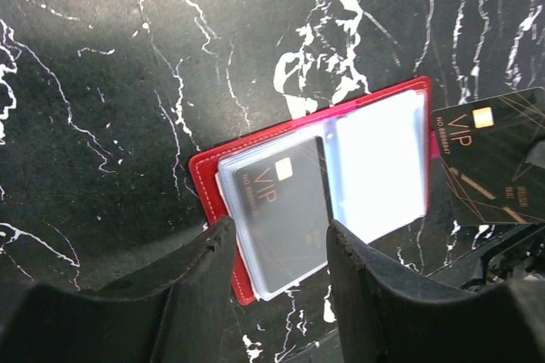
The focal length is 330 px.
In the pointing direction, the distance still to close between the jaws and the red card holder located at 202,164 is 1 in.
Relative to the jaws, the side-to-side position of the dark VIP credit card located at 490,128 is 5 in to the right.
